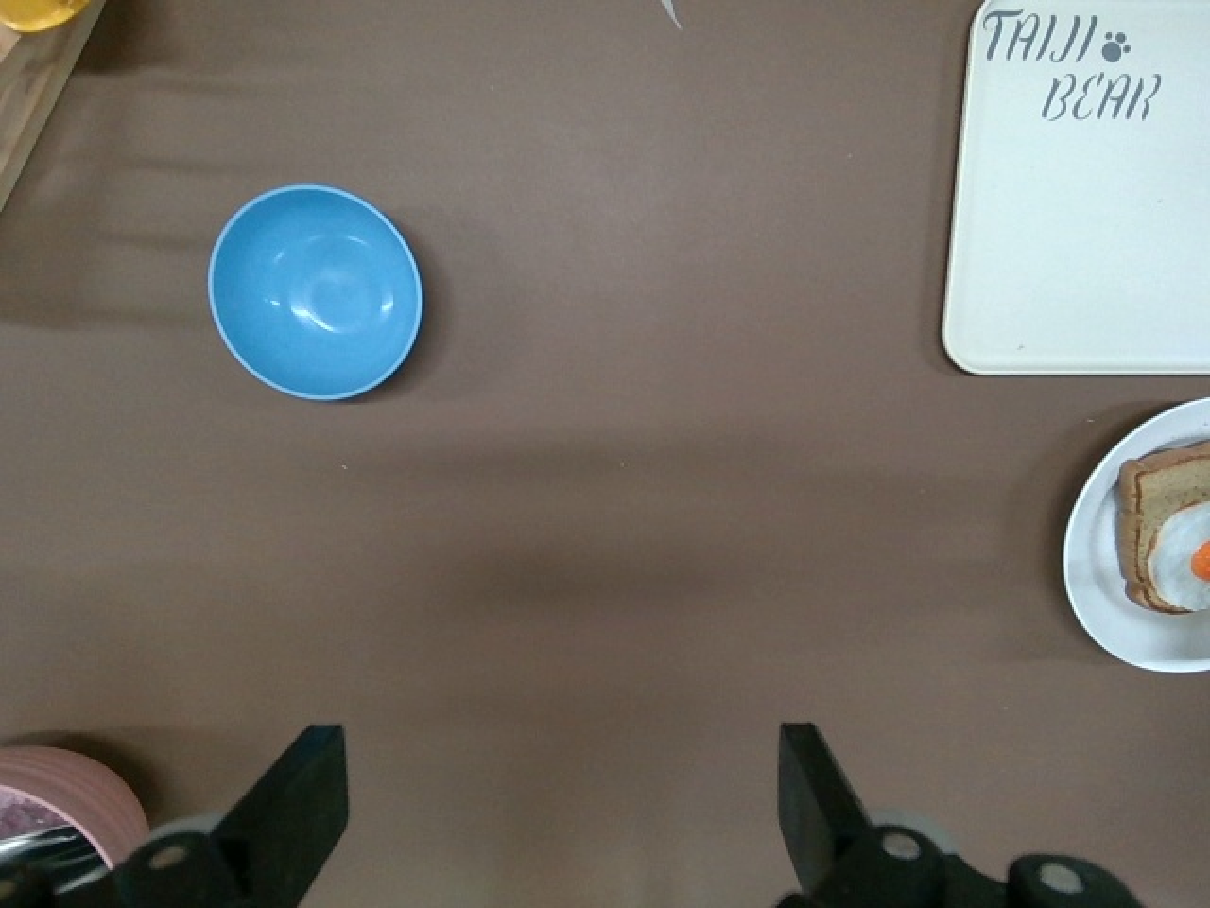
How broad is the blue bowl in centimetres? Just the number. 13.0
The blue bowl and the white plate at [1144, 638]: which one is nearer to the camera? blue bowl
